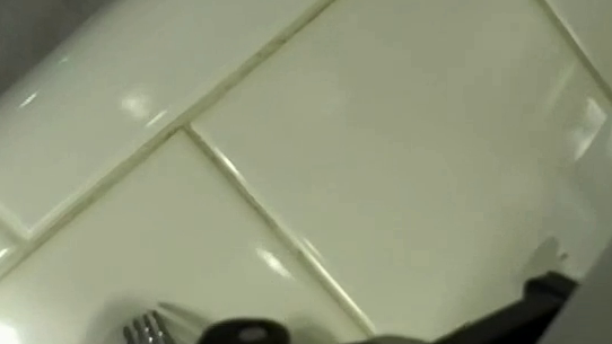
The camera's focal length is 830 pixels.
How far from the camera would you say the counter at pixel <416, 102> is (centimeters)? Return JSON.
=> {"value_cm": 26.1}
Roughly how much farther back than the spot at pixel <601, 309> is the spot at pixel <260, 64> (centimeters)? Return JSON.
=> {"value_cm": 13.9}
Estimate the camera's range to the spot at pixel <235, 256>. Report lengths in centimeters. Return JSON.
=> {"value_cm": 28.1}
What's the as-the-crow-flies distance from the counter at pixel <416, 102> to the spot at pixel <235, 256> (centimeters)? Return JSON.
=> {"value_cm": 8.0}
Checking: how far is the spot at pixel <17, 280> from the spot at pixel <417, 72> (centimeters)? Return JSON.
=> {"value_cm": 15.2}
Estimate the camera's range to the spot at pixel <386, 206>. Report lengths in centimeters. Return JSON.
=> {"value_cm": 27.1}
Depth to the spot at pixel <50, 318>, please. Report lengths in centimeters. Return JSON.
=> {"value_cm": 29.5}
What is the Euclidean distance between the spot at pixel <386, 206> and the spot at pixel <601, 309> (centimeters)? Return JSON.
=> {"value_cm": 14.8}
